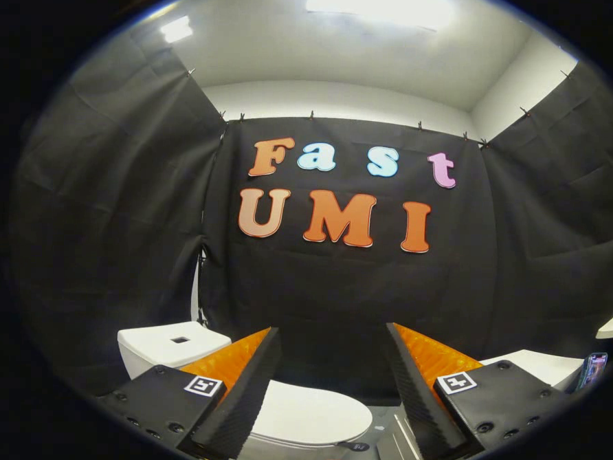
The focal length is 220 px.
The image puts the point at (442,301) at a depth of 3.2 ft.
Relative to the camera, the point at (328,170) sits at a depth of 4.2 ft.
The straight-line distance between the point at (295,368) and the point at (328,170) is 4.4 ft.
